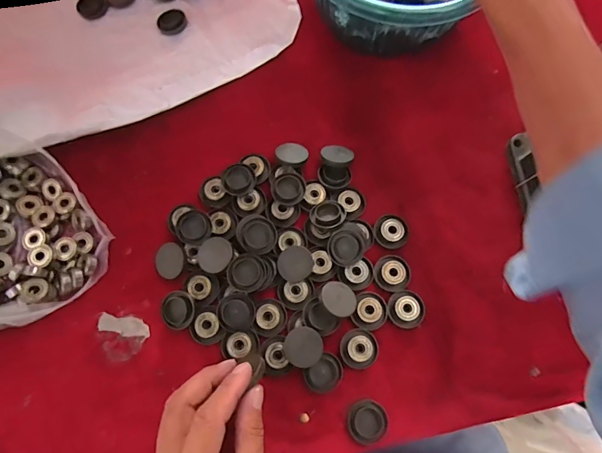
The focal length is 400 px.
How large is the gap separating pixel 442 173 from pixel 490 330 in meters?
0.160

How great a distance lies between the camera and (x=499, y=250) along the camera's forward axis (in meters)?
0.376

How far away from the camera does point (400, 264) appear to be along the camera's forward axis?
0.368 metres

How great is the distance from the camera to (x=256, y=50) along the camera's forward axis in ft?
1.425

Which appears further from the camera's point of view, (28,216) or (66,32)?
(66,32)

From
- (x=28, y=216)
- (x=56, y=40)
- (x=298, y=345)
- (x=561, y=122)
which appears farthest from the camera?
(x=56, y=40)

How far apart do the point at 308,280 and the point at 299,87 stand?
20.0 centimetres

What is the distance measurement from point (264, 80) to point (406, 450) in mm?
421

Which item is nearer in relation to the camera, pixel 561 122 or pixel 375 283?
pixel 561 122

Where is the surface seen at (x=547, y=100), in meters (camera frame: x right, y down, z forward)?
(0.148, -0.076, 0.240)

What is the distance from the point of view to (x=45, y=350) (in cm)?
34.5

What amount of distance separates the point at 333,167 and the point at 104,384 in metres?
0.286

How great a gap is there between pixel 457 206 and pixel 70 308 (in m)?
0.377

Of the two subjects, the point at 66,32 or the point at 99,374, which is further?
the point at 66,32

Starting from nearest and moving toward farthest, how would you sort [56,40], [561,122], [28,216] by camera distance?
[561,122]
[28,216]
[56,40]

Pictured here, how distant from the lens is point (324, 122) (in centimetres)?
40.6

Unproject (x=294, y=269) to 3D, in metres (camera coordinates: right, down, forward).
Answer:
(-0.006, 0.038, 0.353)

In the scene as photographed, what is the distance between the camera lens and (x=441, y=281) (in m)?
0.368

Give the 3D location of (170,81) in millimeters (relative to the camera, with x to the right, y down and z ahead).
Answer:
(-136, -150, 411)

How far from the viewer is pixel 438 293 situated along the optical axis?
0.366m

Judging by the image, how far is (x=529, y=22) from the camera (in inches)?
9.14

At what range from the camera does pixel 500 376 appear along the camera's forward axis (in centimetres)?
34.9

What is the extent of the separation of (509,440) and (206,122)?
0.735 m
